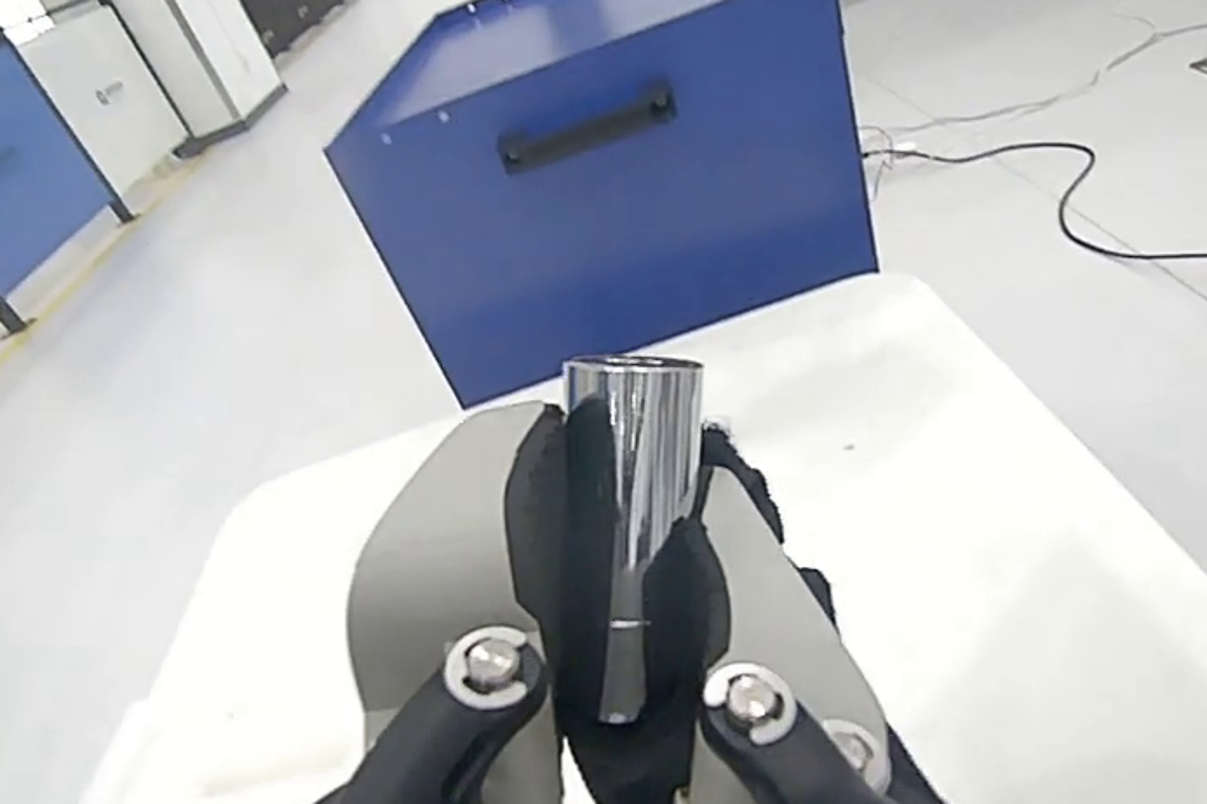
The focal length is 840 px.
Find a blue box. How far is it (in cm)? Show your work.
Location: (613, 150)
Endpoints: (370, 233), (847, 72)
Span in the image = √((847 - 370)² + (233 - 72)²) = 503 px
Physical span ≈ 39.8 cm
Depth = focal length × physical span / span in the image = 840 × 39.8 / 503 = 66.5 cm
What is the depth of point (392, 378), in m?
2.178
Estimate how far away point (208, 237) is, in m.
3.976
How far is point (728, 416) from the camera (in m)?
0.582
